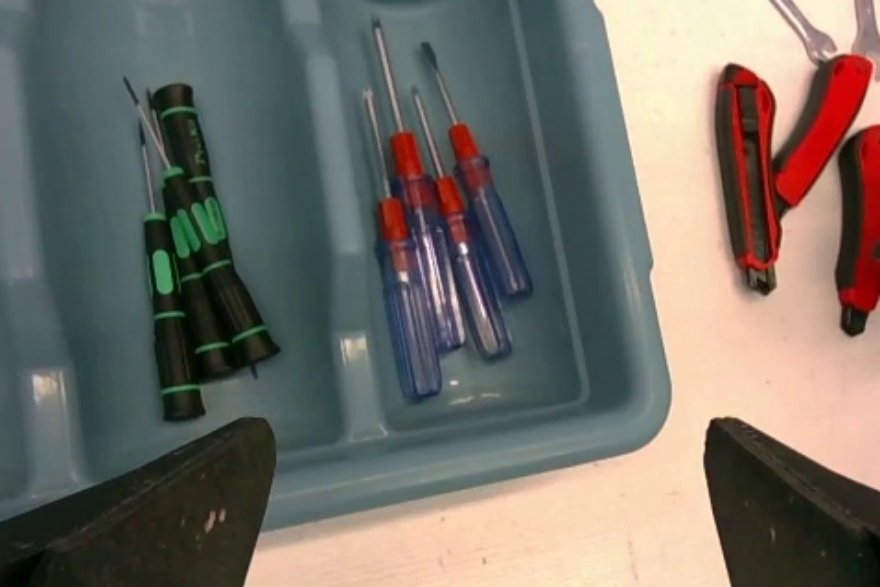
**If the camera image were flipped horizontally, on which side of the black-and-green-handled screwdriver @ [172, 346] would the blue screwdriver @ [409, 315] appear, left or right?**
left

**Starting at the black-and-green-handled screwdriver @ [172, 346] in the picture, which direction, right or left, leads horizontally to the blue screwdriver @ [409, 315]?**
right

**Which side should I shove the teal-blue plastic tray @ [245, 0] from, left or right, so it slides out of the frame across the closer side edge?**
right

